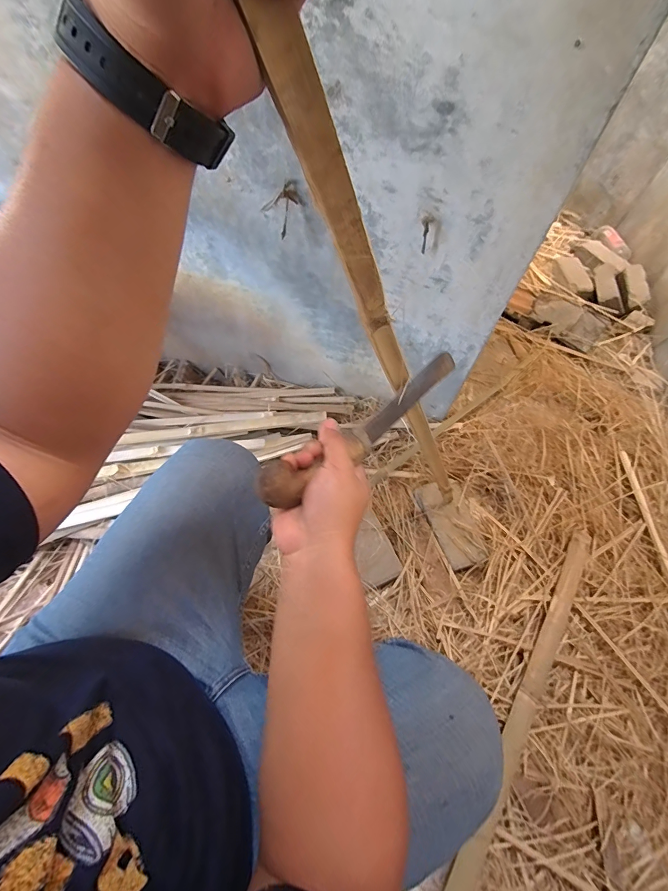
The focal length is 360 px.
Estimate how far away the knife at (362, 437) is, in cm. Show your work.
Opposite edges: (258, 492), (454, 368)
Physical span across the line of sight ≈ 25.2 cm
Span in pixels = √((454 - 258)² + (492 - 368)²) = 232 px
Distance = focal length × physical span / span in pixels = 360 × 25.2 / 232 = 39.1 cm
